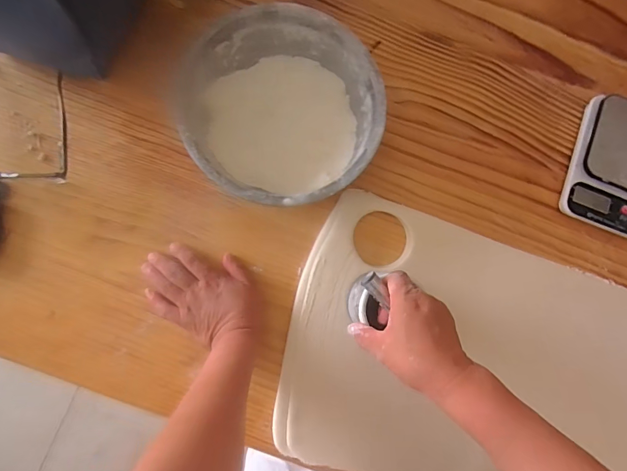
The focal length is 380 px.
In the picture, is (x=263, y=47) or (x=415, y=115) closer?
(x=263, y=47)

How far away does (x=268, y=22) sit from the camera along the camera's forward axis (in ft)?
1.41

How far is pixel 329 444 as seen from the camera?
472 mm

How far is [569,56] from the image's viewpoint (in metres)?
0.54

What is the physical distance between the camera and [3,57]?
0.46 meters

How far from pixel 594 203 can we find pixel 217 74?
0.54m

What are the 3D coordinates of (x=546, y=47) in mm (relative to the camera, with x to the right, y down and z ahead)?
(334, -269, 531)

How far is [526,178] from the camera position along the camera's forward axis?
53.5 cm

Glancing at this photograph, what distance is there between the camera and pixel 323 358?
47.0cm

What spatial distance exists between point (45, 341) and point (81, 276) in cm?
8.9

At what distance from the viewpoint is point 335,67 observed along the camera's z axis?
47.1cm

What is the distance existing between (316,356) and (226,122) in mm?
313

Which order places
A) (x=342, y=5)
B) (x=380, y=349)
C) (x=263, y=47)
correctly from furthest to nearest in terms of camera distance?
(x=342, y=5)
(x=263, y=47)
(x=380, y=349)

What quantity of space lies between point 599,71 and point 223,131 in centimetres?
54.9

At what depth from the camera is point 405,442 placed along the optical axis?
0.47 metres

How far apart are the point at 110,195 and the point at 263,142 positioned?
0.20 metres

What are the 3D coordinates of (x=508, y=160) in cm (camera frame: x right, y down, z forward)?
(28.0, -10.8, 53.3)

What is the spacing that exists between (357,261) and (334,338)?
10.1cm

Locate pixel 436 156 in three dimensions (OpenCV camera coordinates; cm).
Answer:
(17.4, -11.2, 52.7)

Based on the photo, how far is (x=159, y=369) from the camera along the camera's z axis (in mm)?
470

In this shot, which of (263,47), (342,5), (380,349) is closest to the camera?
(380,349)

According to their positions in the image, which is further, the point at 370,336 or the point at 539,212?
the point at 539,212

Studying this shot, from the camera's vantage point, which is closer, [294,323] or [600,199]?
[294,323]
